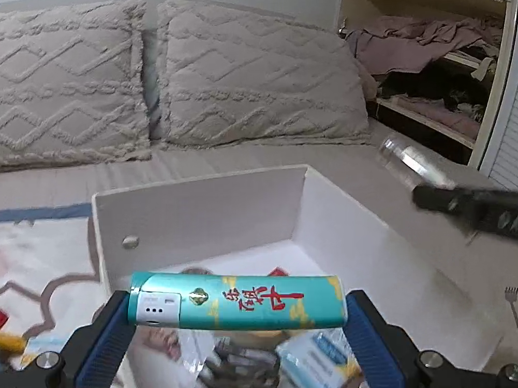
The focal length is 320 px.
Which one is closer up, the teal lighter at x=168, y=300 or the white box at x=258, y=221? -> teal lighter
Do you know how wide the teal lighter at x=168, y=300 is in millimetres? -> 19
